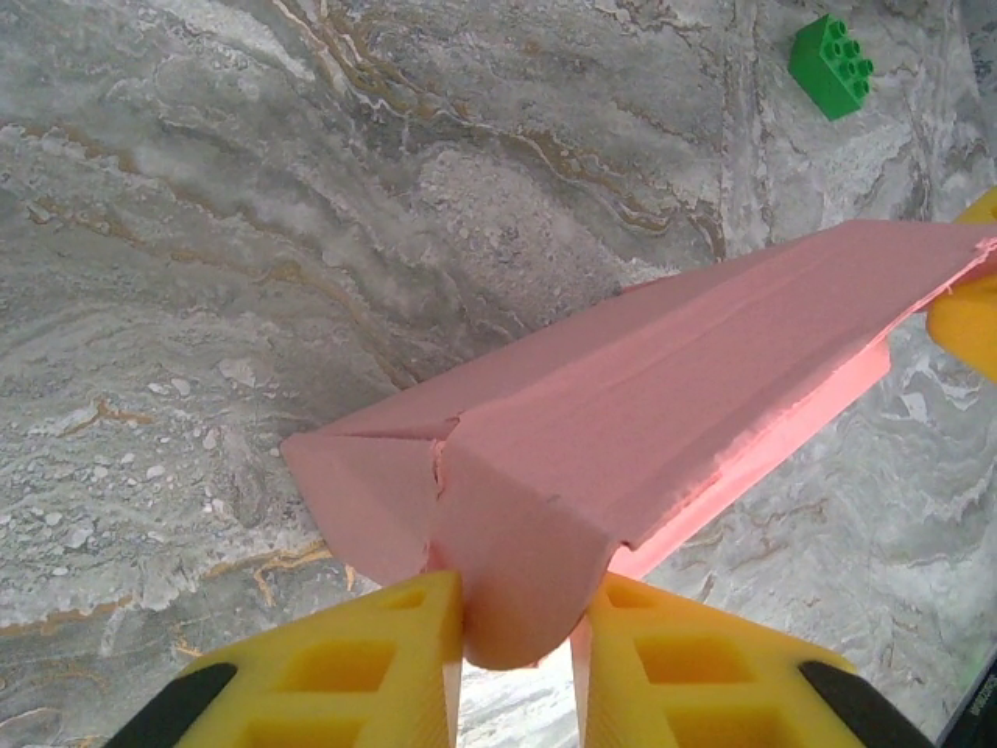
<question>How long is the green brick in actual size?</question>
<answer>0.056 m</answer>
<question>So how far away from us is the paper box in this picture?</question>
<answer>0.108 m</answer>
<question>distance from the paper box at (670, 390) to the green brick at (829, 66)?</question>
<answer>0.328 m</answer>
